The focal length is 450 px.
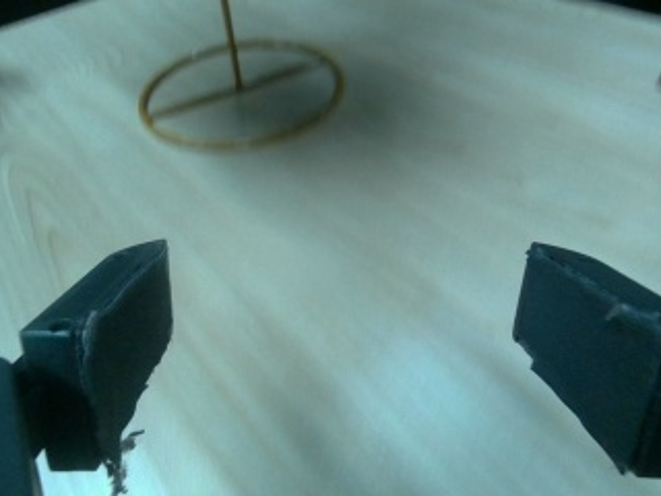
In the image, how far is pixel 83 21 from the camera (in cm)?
46.3

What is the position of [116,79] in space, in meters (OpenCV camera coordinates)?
(-0.184, -0.145, 0.371)

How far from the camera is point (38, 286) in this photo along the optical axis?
0.730 ft

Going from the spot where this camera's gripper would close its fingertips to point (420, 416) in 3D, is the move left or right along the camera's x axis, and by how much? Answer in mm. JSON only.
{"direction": "right", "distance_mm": 33}

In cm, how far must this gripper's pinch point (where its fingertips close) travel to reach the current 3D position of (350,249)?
12.1

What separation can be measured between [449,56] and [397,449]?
309 mm

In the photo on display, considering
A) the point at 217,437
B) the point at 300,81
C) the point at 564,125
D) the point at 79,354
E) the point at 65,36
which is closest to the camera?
the point at 79,354

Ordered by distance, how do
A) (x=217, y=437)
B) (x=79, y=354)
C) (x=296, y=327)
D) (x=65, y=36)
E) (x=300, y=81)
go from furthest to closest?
(x=65, y=36)
(x=300, y=81)
(x=296, y=327)
(x=217, y=437)
(x=79, y=354)

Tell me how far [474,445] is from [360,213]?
0.128m

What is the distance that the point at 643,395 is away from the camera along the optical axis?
0.224ft

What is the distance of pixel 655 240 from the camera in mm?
229

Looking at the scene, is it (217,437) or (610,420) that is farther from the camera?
(217,437)

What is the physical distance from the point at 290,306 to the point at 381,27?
31.0 centimetres

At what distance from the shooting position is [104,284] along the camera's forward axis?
0.072m

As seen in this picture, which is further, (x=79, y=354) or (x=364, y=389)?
(x=364, y=389)

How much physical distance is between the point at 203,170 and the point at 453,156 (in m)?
0.156

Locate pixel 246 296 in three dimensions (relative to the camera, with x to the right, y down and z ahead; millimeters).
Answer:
(-41, 23, 215)

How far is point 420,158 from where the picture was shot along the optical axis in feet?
0.920

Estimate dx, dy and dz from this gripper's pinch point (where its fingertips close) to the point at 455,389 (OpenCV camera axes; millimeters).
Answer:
(48, 50, 69)

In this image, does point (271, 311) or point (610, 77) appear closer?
point (271, 311)

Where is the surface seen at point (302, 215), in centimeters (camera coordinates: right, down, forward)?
(-1.6, -1.8, 25.1)

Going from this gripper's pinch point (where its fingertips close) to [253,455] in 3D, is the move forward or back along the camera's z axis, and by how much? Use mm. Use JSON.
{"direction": "forward", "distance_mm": 53}

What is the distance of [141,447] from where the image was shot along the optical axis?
0.168 metres

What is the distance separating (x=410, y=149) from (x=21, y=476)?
0.271 m

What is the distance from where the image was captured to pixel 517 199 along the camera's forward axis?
0.828 ft

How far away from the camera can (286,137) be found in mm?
301

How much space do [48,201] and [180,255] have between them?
10.7 cm
